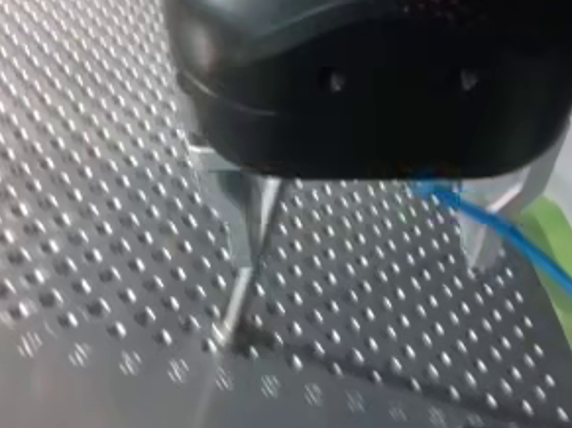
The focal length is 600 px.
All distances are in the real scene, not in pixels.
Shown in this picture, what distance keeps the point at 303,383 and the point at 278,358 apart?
1.7cm

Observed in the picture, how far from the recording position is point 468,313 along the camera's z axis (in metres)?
0.333

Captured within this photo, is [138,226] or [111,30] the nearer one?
[138,226]

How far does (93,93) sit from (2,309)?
0.184 meters

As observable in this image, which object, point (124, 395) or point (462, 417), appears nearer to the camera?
point (124, 395)

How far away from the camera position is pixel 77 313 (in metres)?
0.265

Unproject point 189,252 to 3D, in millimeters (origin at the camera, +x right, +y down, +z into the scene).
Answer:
(-50, 20, 311)

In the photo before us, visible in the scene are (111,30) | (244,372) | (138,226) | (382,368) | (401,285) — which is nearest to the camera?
(244,372)

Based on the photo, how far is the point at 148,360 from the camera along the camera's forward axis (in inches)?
10.09

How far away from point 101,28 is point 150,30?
0.125 feet

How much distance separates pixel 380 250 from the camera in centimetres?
35.5

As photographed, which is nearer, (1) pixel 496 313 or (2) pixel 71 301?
(2) pixel 71 301

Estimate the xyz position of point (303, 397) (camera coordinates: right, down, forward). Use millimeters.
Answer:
(8, 81, 262)

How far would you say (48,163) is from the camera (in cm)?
33.6

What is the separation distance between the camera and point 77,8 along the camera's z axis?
0.480m

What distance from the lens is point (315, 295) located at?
1.024 ft

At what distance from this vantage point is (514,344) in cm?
32.4

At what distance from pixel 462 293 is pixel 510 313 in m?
0.030

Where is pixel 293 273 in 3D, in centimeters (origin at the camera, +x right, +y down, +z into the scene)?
(0.4, 3.3, 32.3)

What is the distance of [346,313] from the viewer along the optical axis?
12.12 inches

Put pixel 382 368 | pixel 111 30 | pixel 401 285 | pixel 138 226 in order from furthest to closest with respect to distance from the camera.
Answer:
pixel 111 30
pixel 401 285
pixel 138 226
pixel 382 368

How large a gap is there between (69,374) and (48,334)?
0.071ft

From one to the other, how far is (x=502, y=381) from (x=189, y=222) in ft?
0.609
